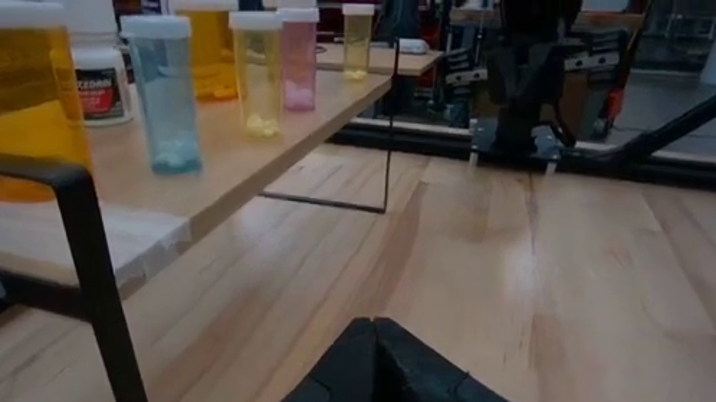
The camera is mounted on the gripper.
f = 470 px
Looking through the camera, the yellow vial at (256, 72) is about 24 cm away.
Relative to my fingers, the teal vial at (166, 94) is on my left.
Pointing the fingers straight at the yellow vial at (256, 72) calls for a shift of 5 cm to the left and 7 cm up.
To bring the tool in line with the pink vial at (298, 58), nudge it left.
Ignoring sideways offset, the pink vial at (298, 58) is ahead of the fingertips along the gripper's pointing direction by 23 cm.
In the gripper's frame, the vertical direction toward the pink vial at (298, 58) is up.
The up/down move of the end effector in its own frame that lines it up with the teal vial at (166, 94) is 6 cm up.
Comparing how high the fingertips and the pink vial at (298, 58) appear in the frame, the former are lower.
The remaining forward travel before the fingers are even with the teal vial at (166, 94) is 11 cm.
